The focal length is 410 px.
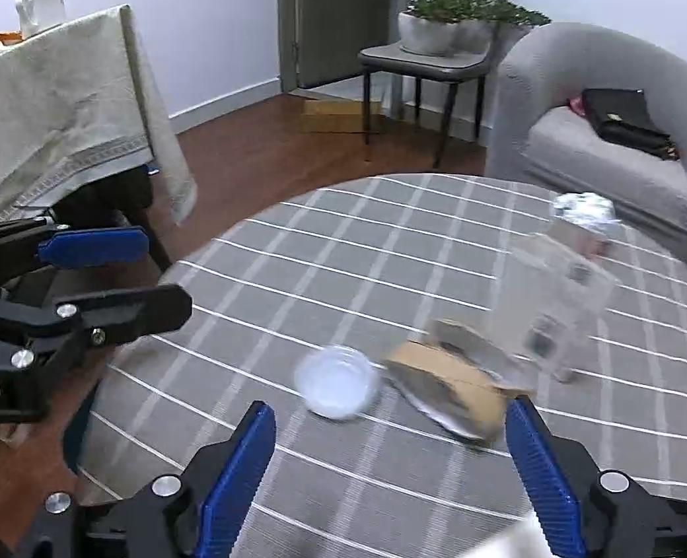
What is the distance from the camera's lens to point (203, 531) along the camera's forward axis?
0.066 metres

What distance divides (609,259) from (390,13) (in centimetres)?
295.5

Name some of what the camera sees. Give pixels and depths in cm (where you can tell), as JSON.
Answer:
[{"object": "grey armchair", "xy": [615, 148], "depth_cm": 87.4}, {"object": "upright clear plastic package", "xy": [556, 300]}, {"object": "draped table", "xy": [61, 115]}, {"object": "clear plastic lid", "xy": [336, 382]}, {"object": "crumpled foil ball", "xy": [584, 212], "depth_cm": 28.5}, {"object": "potted plant", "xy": [451, 21], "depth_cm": 112.2}]

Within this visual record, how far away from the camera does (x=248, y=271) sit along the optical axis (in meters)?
0.282

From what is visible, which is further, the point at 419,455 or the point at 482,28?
the point at 482,28

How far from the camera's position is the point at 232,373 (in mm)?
219

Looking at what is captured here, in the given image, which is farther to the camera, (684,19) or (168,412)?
(684,19)

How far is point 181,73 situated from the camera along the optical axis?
1.798 m

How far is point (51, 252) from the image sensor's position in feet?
0.515

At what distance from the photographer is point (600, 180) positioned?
2.785 ft

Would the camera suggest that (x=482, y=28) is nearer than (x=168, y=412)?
No

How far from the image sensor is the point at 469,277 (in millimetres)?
272

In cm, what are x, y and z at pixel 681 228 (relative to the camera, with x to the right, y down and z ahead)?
(84.0, -14.1, 75.1)

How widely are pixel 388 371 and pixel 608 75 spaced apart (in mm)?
1407

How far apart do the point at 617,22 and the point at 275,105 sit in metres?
1.784

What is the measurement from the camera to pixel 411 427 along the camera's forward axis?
0.191 metres

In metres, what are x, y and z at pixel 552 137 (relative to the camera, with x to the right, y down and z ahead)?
(0.530, -0.376, 0.902)

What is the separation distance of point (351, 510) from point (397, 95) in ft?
6.467
